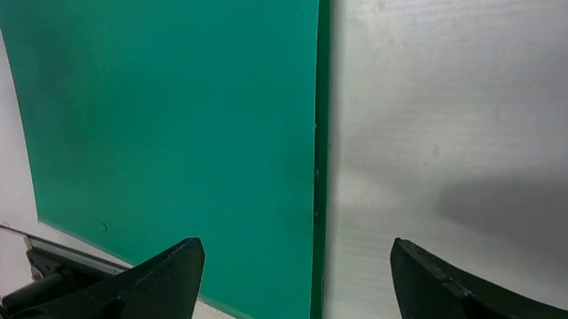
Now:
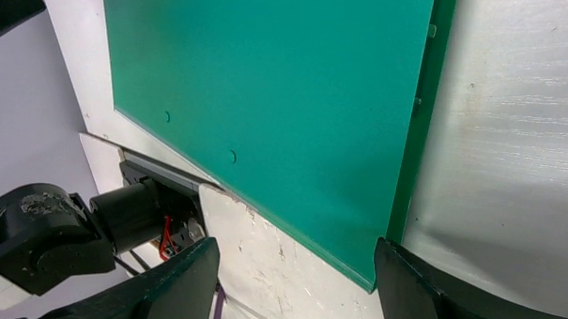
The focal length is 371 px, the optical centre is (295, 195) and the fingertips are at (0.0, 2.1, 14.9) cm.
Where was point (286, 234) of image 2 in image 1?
[214, 308]
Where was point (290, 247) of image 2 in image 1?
out of view
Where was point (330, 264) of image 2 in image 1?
out of view
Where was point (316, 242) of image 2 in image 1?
[244, 312]
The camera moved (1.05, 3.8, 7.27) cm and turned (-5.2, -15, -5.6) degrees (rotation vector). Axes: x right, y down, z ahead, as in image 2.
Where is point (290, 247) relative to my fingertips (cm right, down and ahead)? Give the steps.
In image 1: out of view, so can't triangulate
Depth by eye: about 24.1 cm
Right of the camera = (x - centre x) * depth / focal length = (290 - 295) * 24.1 / 371 = -0.3 cm
Down from the camera = (y - centre y) * depth / focal length = (247 - 195) * 24.1 / 371 = 3.4 cm
Offset = (right, down, depth) - fingertips = (-0.3, 3.4, 24.1) - (0.0, 2.1, 14.9) = (-0.3, 1.3, 9.2) cm
Between the fingers? no
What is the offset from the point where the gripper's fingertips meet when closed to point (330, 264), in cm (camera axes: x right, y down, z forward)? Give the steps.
In image 1: out of view, so can't triangulate
Depth by eye: about 19.9 cm
Right of the camera = (x - centre x) * depth / focal length = (330 - 295) * 19.9 / 371 = 1.9 cm
Down from the camera = (y - centre y) * depth / focal length = (264 - 195) * 19.9 / 371 = 3.7 cm
Offset = (right, down, depth) - fingertips = (1.9, 3.7, 19.9) - (0.0, 2.1, 14.9) = (1.9, 1.6, 5.0) cm
Between the fingers? no
